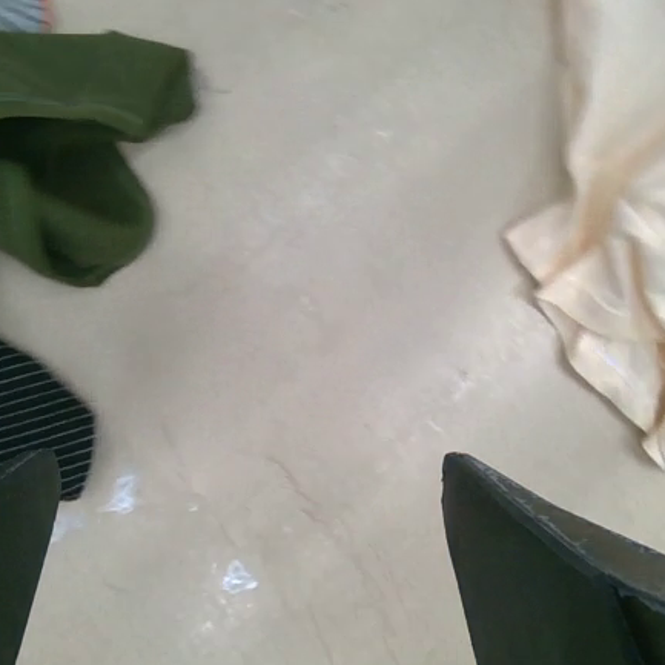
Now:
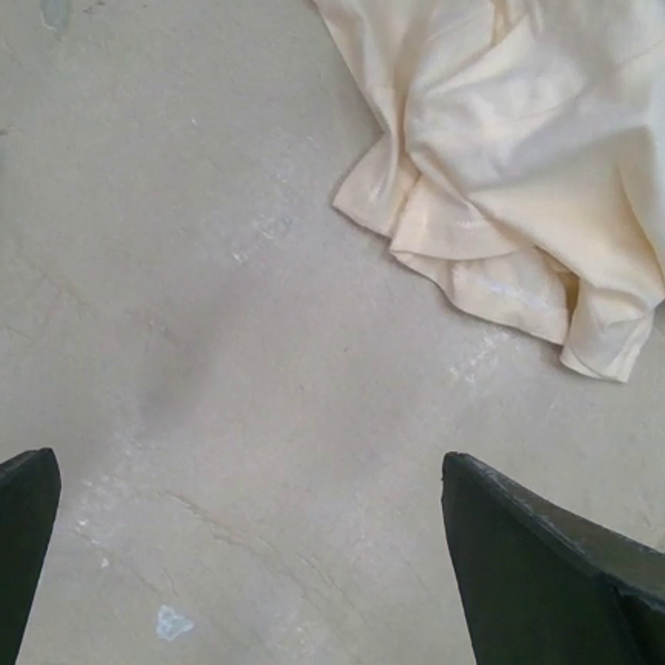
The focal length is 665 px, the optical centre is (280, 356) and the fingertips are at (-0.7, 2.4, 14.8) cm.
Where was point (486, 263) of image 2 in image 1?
[611, 340]
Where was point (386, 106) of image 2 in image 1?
[583, 172]
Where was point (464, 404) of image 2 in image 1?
[547, 448]
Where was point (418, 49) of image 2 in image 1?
[651, 145]
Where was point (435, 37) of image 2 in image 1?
out of view
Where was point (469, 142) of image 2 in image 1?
out of view
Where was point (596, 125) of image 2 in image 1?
out of view
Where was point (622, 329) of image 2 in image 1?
out of view
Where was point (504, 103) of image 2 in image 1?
out of view
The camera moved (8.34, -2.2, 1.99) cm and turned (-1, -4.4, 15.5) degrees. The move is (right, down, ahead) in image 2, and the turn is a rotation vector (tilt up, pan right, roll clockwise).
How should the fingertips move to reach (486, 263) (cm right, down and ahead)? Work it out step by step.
Match in image 1: (611, 340)
Lens distortion: small
Corrected for the turn = (611, 340) rotated by (1, 4.4, -15.5) degrees = (658, 229)
Disparity in x = 658 - 486 = 172 px
Pixels from centre = 658 - 280 = 378 px
Depth = (focal length * move right - pixels from centre * move ahead) / disparity = (665 * 8.34 - 378 * 1.99) / 172 = (5546.1 - 752.22) / 172 = 4793.88 / 172 = 27.9 cm
Right of the camera = (x - centre x) * depth / focal length = (486 - 280) * 27.9 / 665 = 8.6 cm
Down from the camera = (y - centre y) * depth / focal length = (263 - 356) * 27.9 / 665 = -3.9 cm
Offset = (right, down, depth) - fingertips = (8.6, -3.9, 27.9) - (-0.7, 2.4, 14.8) = (9.3, -6.3, 13.1) cm
Would the fingertips close on that exact spot? no
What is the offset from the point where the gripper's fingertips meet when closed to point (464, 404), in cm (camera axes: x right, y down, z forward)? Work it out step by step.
Match in image 1: (547, 448)
Lens distortion: small
Corrected for the turn = (547, 448) rotated by (1, 4.4, -15.5) degrees = (621, 355)
Disparity in x = 621 - 464 = 157 px
Pixels from centre = 621 - 280 = 341 px
Depth = (focal length * move right - pixels from centre * move ahead) / disparity = (665 * 8.34 - 341 * 1.99) / 157 = (5546.1 - 678.59) / 157 = 4867.51 / 157 = 31.0 cm
Right of the camera = (x - centre x) * depth / focal length = (464 - 280) * 31.0 / 665 = 8.6 cm
Down from the camera = (y - centre y) * depth / focal length = (404 - 356) * 31.0 / 665 = 2.2 cm
Offset = (right, down, depth) - fingertips = (8.6, 2.2, 31.0) - (-0.7, 2.4, 14.8) = (9.3, -0.2, 16.2) cm
Would the fingertips close on that exact spot? no
